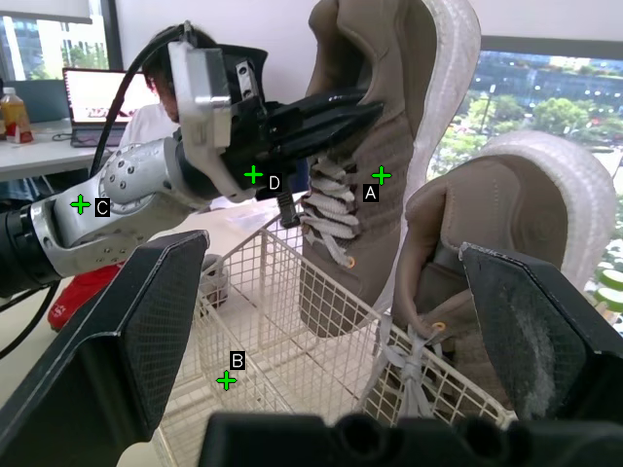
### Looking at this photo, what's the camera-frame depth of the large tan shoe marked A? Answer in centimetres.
24.8 centimetres

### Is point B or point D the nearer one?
point D

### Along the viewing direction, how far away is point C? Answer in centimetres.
27.2 centimetres

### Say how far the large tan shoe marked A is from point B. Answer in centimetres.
27.8 centimetres

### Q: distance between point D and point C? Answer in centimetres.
13.1 centimetres

